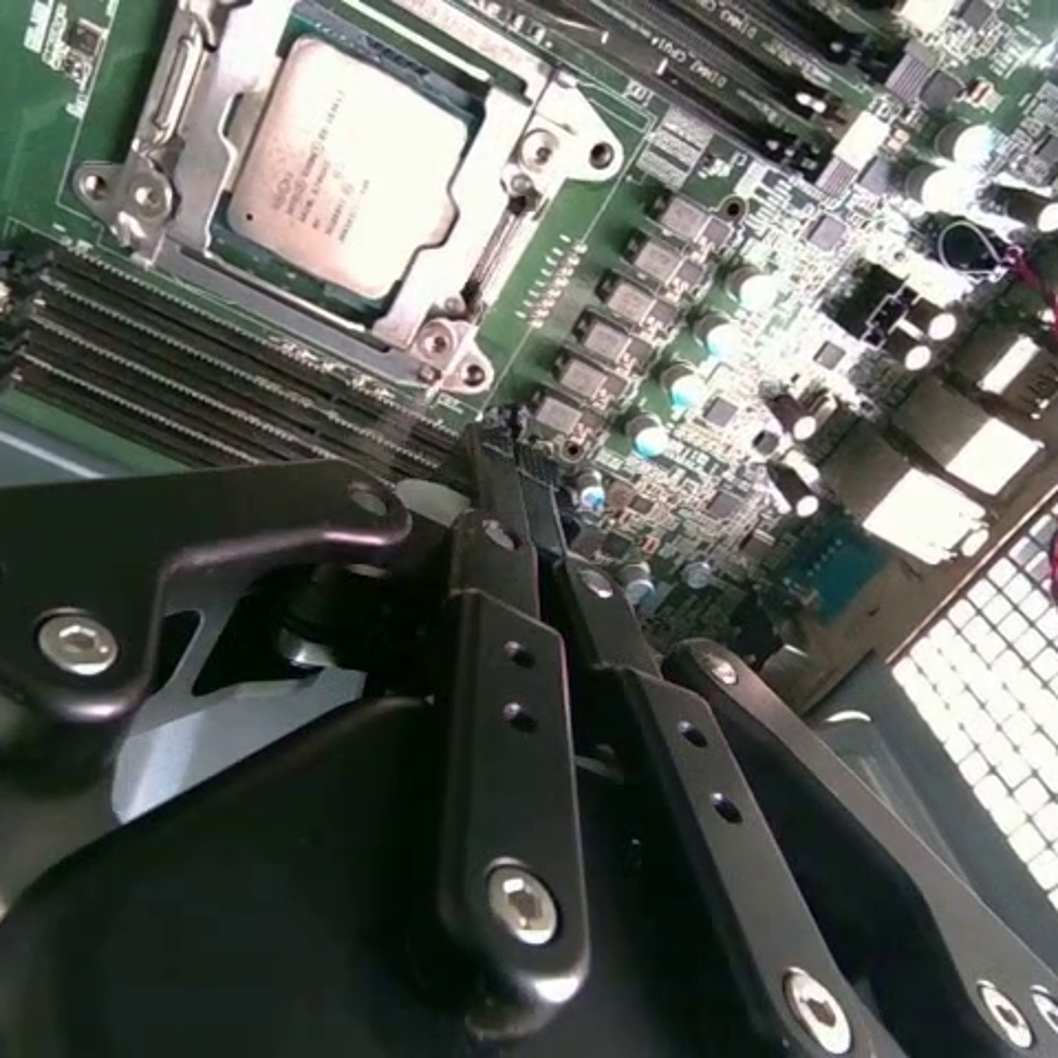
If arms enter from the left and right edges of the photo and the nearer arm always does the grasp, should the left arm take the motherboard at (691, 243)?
No
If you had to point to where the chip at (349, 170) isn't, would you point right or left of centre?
Right
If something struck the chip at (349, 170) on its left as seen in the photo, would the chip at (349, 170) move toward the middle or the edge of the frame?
The middle
